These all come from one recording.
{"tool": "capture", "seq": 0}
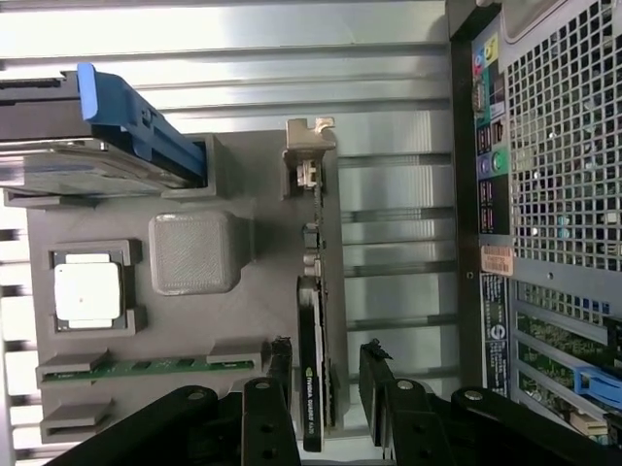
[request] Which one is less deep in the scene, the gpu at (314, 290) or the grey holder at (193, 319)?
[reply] the gpu
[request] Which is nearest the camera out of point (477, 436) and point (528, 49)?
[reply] point (477, 436)
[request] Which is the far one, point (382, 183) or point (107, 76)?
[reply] point (382, 183)
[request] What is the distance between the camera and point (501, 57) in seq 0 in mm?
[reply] approximately 225 mm
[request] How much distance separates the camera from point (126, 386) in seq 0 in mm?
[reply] approximately 267 mm
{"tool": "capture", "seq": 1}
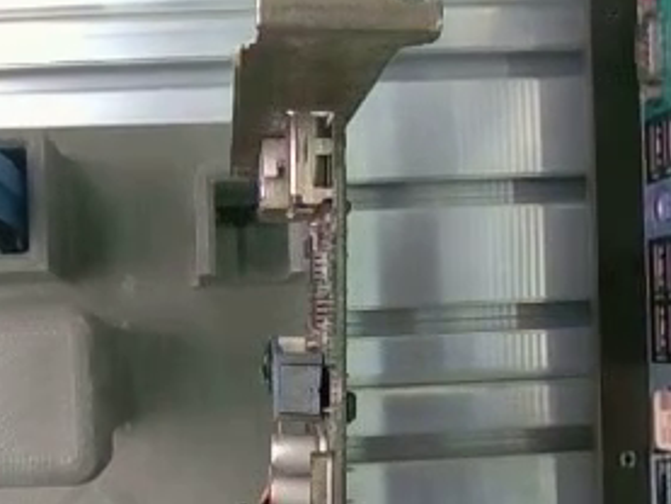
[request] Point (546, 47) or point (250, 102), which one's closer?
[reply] point (250, 102)
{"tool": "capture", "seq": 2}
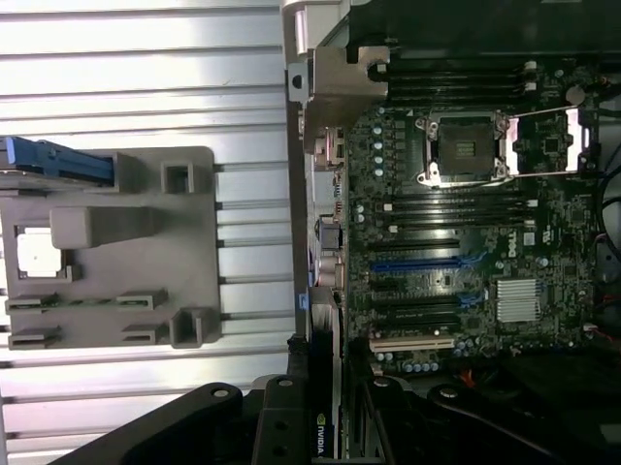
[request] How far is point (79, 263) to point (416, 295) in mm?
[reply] approximately 353 mm
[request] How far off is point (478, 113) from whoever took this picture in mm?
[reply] approximately 383 mm
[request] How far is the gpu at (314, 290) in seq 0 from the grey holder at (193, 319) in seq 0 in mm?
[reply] approximately 114 mm
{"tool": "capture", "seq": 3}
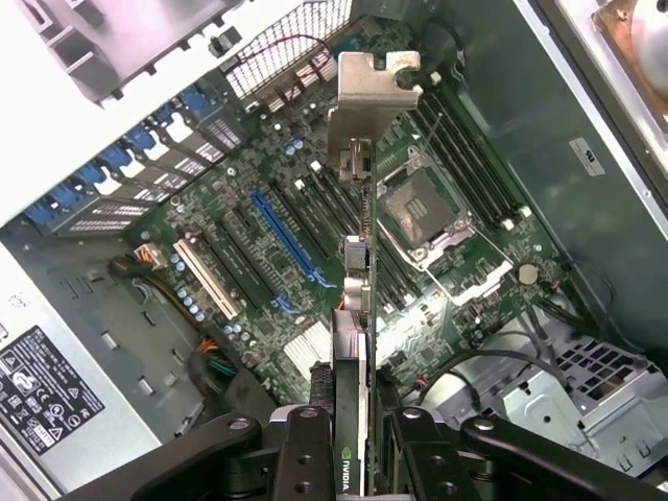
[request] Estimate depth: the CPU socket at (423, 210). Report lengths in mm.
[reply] approximately 385 mm
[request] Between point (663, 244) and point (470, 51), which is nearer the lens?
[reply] point (663, 244)
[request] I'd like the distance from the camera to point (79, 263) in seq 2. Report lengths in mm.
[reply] approximately 394 mm
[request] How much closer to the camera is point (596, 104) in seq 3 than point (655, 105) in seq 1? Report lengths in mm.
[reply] 53 mm
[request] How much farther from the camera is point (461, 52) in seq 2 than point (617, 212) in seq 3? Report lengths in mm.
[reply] 88 mm
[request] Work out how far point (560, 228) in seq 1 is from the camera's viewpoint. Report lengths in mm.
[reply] approximately 312 mm
